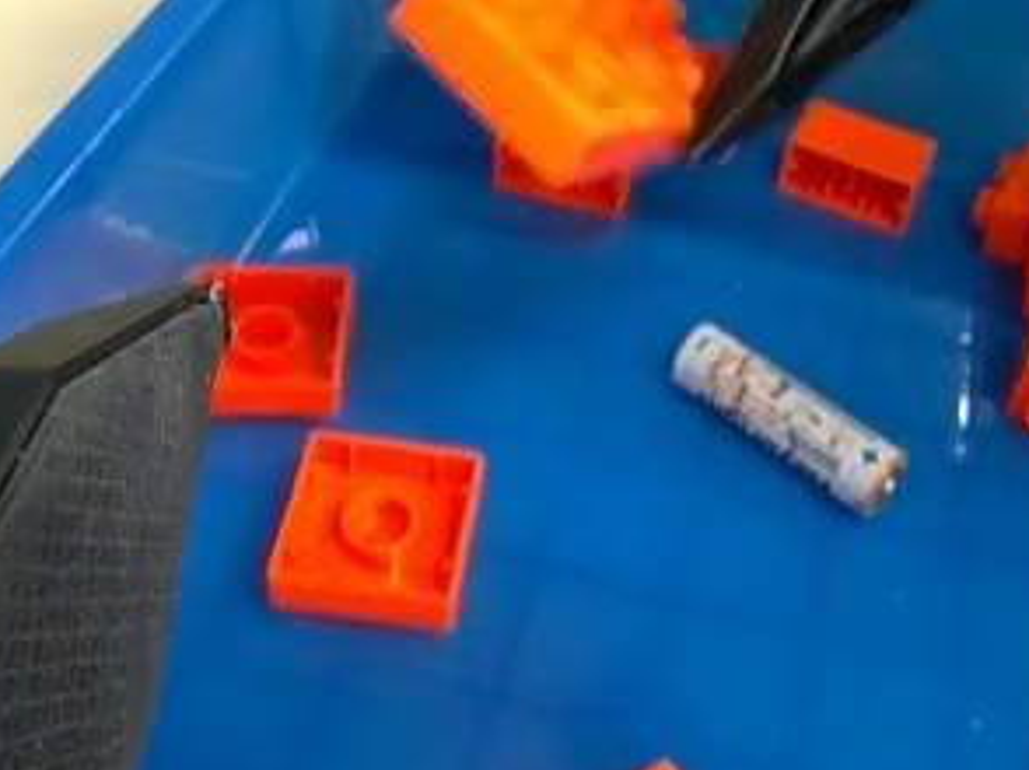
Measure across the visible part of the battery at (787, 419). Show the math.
Real size ≈ 4.8 cm
Endpoints: (679, 345), (893, 492)
Apparent size = √((893 - 679)² + (492 - 345)²) = 260 px
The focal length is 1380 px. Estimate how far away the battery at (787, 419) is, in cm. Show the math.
Depth = focal length · real size / apparent size = 1380 · 4.8 / 260 = 25.5 cm
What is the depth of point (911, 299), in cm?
29.2
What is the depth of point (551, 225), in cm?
30.1
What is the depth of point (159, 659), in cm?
8.6
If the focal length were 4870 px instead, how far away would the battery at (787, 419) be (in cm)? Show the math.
Depth = focal length · real size / apparent size = 4870 · 4.8 / 260 = 89.9 cm
